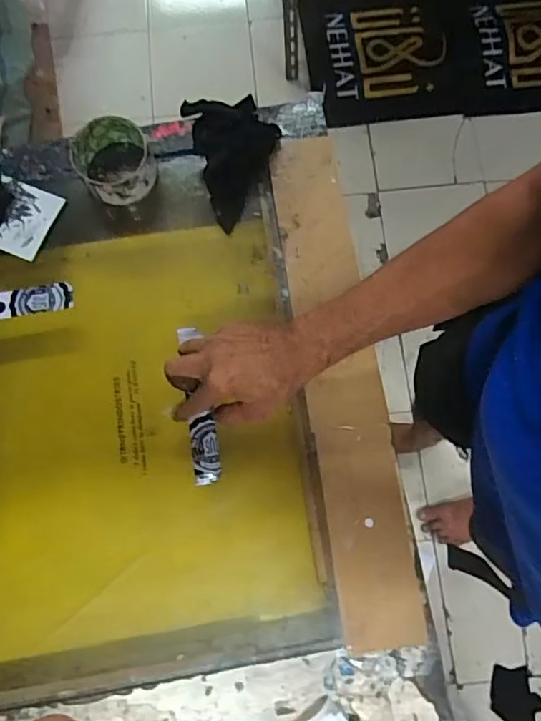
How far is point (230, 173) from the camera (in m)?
0.580
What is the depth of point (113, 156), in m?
0.574
